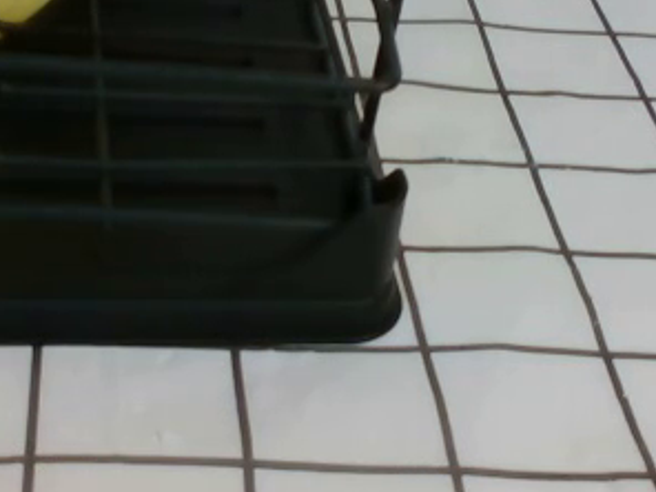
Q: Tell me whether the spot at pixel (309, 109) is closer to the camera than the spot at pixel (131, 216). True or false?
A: false
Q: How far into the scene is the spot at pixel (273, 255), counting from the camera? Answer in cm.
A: 32.9 cm
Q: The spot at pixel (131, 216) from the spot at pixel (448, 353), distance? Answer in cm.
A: 8.6 cm
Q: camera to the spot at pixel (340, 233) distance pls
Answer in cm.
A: 33.3 cm
